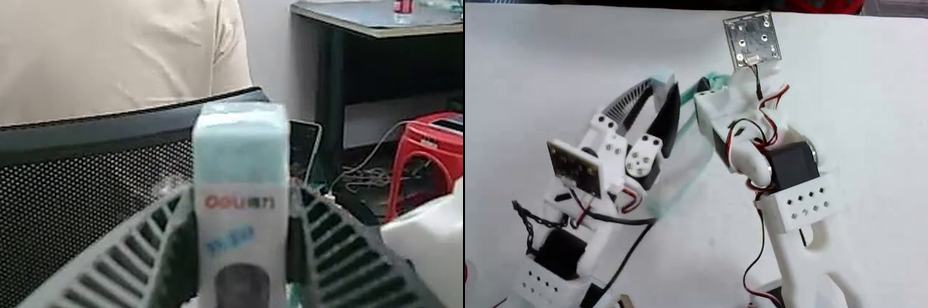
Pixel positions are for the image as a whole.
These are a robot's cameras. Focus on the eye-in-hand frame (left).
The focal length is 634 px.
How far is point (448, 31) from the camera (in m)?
2.069
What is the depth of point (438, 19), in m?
2.139
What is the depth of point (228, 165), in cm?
12.0
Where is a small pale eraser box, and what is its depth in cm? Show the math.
Position in the image: (242, 259)
Edge pixels: (199, 256), (285, 256)
Size in the image = 285 - 199 = 86 px
Actual size ~ 1.6 cm
Distance from the camera = focal length * actual size / size in the image = 634 * 1.6 / 86 = 11.8 cm
